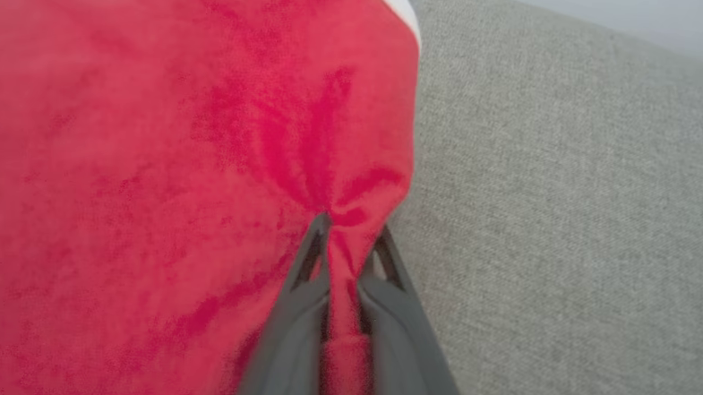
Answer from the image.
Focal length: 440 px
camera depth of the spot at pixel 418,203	14.9 centimetres
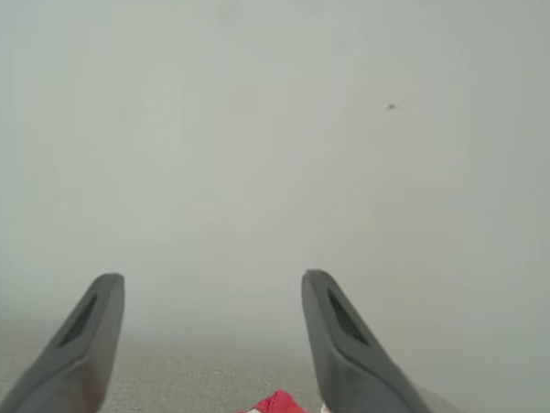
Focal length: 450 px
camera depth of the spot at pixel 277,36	40.5 centimetres
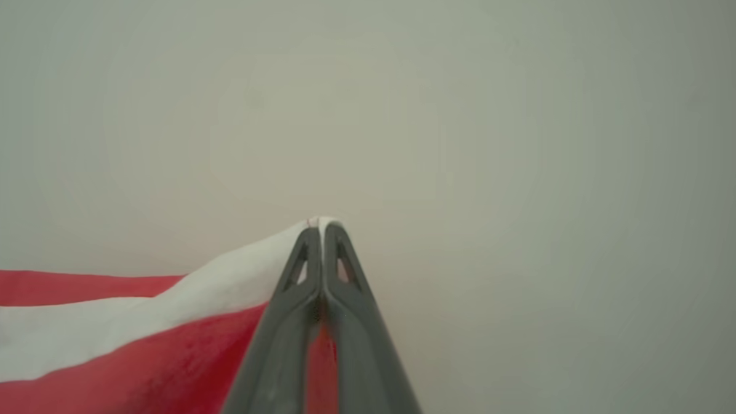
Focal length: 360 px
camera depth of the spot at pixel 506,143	19.4 centimetres
